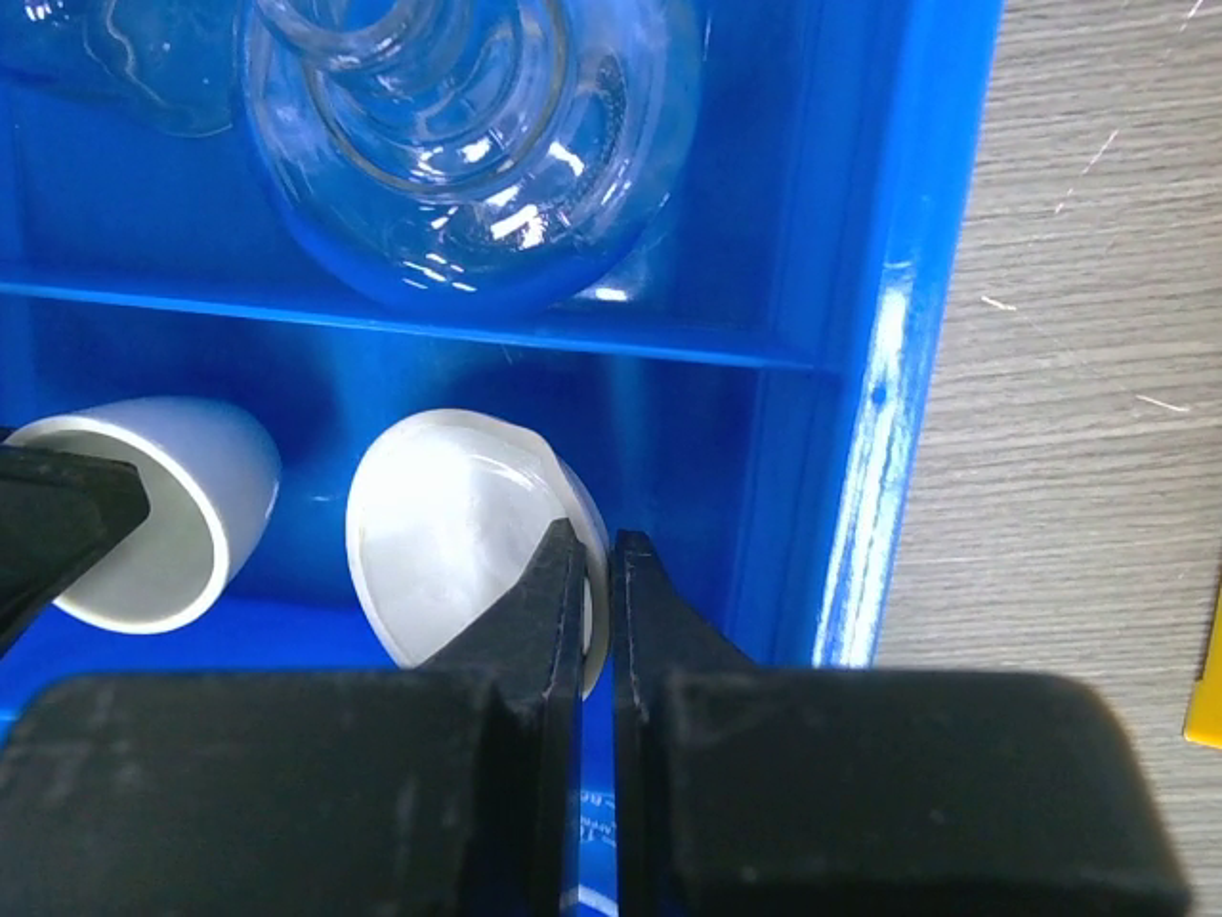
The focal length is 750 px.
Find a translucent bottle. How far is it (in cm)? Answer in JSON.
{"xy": [468, 153], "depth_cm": 11.1}
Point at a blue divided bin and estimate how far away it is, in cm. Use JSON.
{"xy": [732, 390], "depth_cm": 17.7}
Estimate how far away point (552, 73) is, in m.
0.109
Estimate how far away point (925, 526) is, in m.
0.188
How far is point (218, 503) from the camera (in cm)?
14.4
